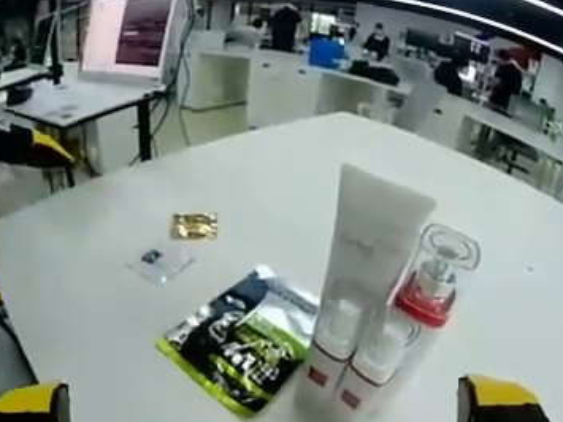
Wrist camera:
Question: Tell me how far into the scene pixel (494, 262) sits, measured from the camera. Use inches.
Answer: 18.5

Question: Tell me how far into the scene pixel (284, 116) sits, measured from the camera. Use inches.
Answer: 112.7

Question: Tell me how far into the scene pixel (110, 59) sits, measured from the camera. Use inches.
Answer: 27.2

